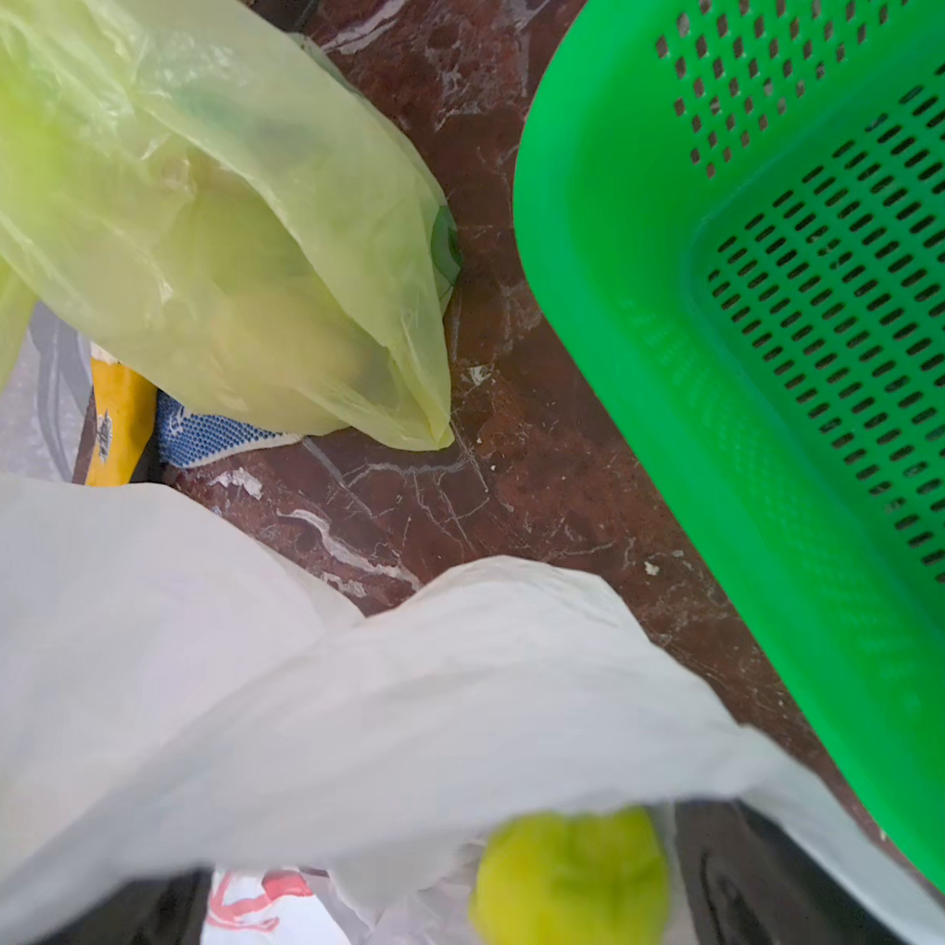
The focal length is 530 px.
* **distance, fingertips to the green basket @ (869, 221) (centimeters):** 23.6
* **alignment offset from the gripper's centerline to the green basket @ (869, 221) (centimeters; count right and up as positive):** 15.8, 7.9
